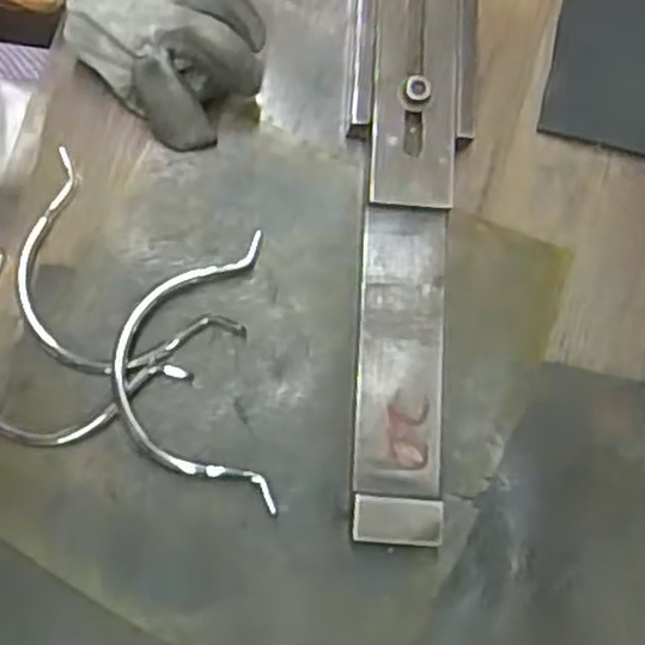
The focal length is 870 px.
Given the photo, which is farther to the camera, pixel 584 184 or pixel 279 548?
pixel 584 184

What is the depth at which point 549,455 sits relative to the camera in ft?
1.371

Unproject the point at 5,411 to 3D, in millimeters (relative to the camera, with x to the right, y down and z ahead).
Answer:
(-147, 41, 398)

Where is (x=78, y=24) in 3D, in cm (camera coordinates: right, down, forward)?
(-11.3, -13.8, 38.6)

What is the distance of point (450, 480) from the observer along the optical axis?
41.6cm

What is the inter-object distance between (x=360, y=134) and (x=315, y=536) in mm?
188

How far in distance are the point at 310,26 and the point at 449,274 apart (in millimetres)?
144

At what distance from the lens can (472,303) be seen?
42.5cm

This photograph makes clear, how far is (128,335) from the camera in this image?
397mm

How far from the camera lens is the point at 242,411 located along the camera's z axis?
40.8 centimetres

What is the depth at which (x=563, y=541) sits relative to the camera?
41.0 cm

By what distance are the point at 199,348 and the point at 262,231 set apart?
0.064 meters

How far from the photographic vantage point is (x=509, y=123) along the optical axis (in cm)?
44.0

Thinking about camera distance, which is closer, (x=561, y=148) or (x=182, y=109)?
(x=182, y=109)

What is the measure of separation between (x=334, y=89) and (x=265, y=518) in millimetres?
209

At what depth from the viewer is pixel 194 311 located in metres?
0.413

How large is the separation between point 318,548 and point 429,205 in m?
0.164

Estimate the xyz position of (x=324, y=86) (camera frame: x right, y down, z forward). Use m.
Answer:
(0.001, -0.118, 0.431)

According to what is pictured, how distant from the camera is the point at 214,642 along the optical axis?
15.46 inches

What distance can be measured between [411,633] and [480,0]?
30.4 centimetres
